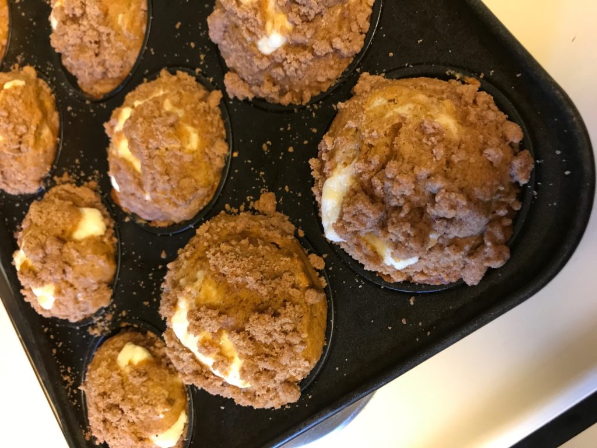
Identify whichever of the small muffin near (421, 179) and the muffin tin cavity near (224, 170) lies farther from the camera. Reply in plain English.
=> The muffin tin cavity is farther.
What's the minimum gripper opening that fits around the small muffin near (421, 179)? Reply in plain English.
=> The small muffin near (421, 179): about 7.1 centimetres.
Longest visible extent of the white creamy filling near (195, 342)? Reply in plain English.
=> Around 3.9 centimetres, longest side.
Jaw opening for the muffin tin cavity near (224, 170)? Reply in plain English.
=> roughly 6.1 centimetres
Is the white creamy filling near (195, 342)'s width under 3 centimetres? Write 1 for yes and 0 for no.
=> 1
